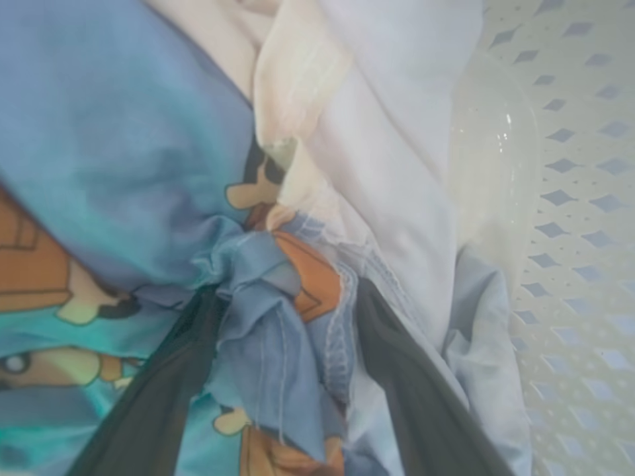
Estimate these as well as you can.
[request] please estimate depth for the surface at (510, 158)
[reply] 122 millimeters
[request] Give me the depth of the surface at (474, 87).
[reply] 115 millimeters
[request] is the surface at (507, 221) closer than 60 millimeters to the camera
(yes/no)
[reply] no
[request] Report the depth value at the surface at (571, 133).
[reply] 103 millimeters
[request] Looking at this photo, what's the depth of the surface at (527, 102)?
[reply] 110 millimeters
